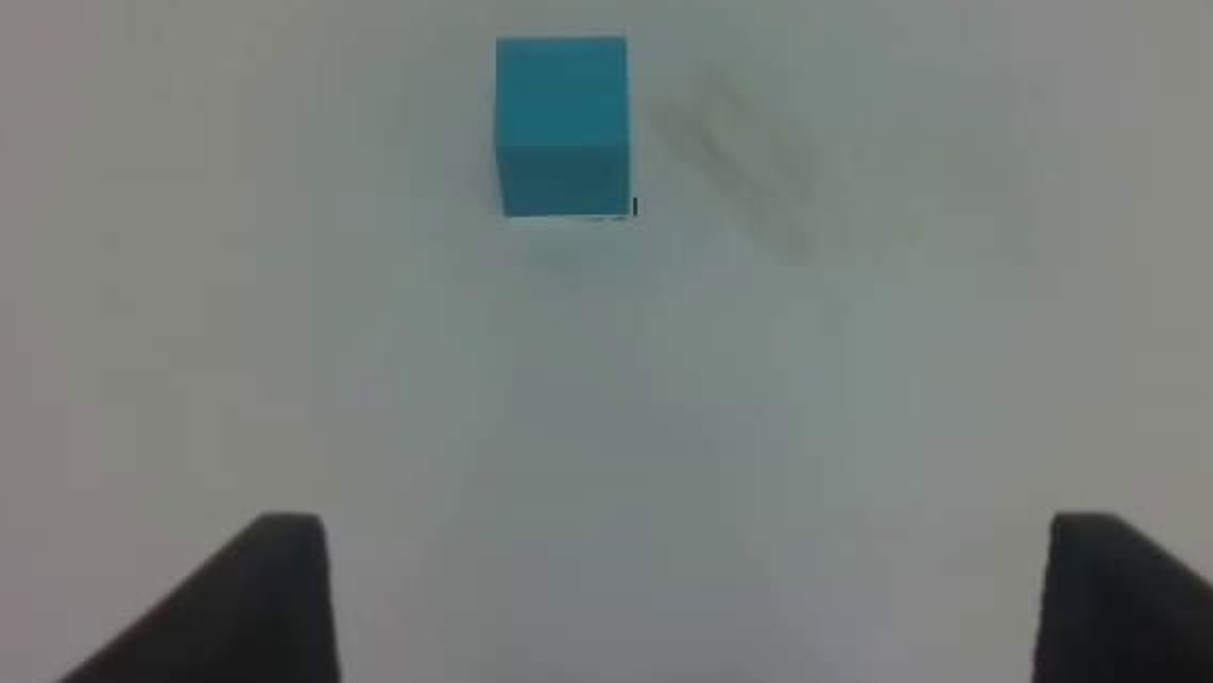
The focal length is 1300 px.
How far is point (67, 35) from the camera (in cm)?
45.0
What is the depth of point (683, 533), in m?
0.35
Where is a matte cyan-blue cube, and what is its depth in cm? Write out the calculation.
Position in the image: (561, 123)
Opposite edges: (565, 37), (565, 218)
Size in pixels = 218 - 37 = 181 px
True size ≈ 5.6 cm
Distance = focal length * true size / size in pixels = 1300 * 5.6 / 181 = 40.2 cm
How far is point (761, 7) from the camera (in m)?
0.45
